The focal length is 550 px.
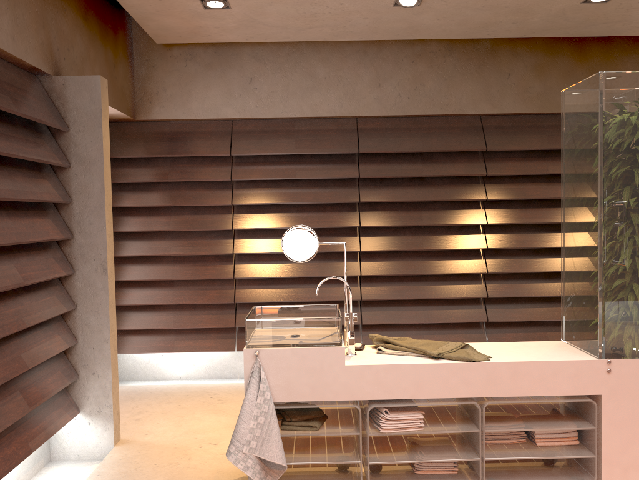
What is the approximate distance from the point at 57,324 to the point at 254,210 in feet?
5.90

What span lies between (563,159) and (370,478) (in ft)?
5.64

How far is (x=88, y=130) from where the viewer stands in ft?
9.64

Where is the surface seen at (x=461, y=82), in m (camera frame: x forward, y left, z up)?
(4.29, -1.10, 1.22)

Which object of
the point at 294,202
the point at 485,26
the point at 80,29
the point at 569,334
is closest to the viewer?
the point at 569,334

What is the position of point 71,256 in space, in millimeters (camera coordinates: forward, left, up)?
(2970, 1331, -89)

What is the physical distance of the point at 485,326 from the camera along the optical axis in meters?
4.38

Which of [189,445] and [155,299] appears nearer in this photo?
[189,445]

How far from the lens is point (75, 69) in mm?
3211

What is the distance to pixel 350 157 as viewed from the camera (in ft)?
14.2

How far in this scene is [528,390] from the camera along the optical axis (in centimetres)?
234

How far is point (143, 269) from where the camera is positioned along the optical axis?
14.1 feet

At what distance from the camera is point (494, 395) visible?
2342 mm

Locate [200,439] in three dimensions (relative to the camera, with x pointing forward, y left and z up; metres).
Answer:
(3.09, 0.66, -1.11)

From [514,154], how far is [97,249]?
3123 mm

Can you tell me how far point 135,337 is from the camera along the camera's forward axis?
434cm

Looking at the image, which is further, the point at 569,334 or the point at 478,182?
the point at 478,182

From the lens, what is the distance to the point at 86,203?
2957 millimetres

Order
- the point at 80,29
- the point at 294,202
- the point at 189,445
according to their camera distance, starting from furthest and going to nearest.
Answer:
the point at 294,202
the point at 80,29
the point at 189,445

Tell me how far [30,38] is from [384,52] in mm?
2525

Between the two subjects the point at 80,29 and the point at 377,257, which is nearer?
the point at 80,29

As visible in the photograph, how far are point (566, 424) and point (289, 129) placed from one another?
2.86 m

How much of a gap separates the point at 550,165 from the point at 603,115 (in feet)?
6.84
